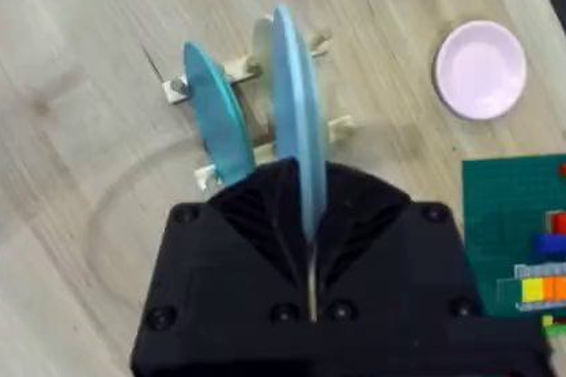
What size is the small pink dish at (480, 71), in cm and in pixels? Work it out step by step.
Actual size: about 7.9 cm
Edge pixels: (479, 21), (479, 119)
Apparent size = 119 - 21 = 98 px
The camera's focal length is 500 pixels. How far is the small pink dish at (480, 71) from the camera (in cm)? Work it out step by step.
Depth = focal length * actual size / apparent size = 500 * 7.9 / 98 = 40.3 cm
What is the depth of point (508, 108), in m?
0.408
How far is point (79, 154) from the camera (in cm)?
36.5
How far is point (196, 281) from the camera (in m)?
0.123
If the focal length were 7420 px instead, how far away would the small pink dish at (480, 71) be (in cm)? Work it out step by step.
Depth = focal length * actual size / apparent size = 7420 * 7.9 / 98 = 598.1 cm
